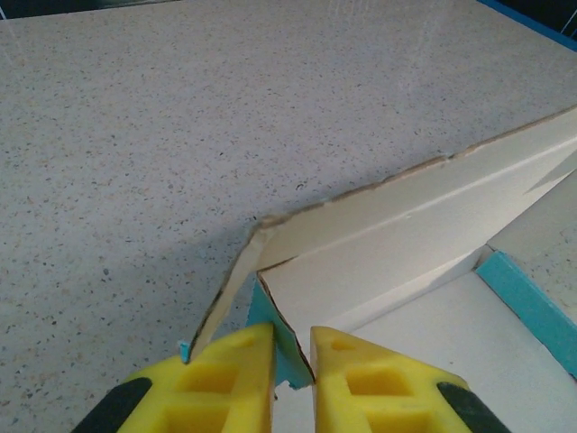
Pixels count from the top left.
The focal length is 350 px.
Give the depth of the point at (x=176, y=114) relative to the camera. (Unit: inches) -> Approximately 13.7 inches.
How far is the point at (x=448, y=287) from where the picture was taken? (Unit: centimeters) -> It's 25.5 centimeters away.
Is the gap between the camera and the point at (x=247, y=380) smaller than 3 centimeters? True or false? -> false
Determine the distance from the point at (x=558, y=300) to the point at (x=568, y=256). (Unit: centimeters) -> Straight line: 5.0 centimeters.
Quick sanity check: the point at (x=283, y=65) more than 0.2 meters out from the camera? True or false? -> true
